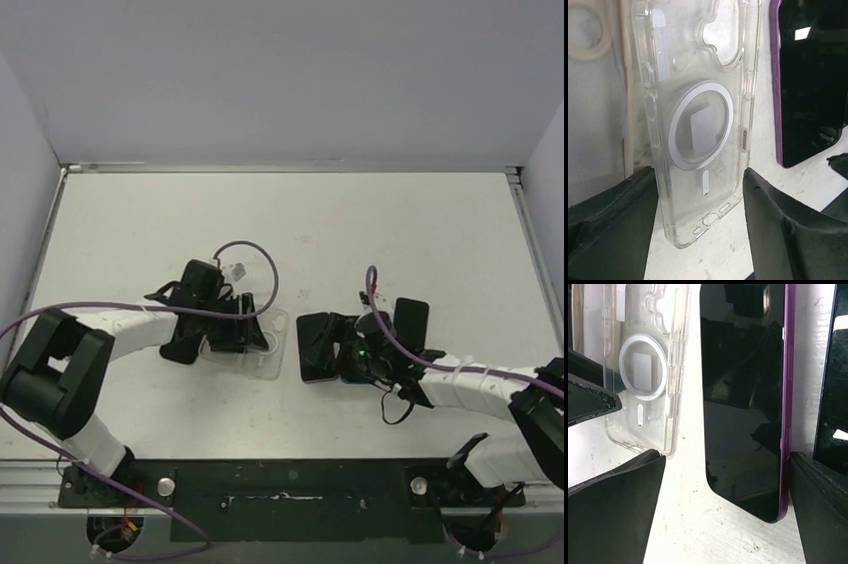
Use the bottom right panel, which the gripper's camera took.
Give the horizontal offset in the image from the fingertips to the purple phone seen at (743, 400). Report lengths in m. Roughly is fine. My estimate is 0.01 meters right.
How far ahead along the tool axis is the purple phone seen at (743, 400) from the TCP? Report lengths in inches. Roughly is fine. 1 inch in the pointing direction.
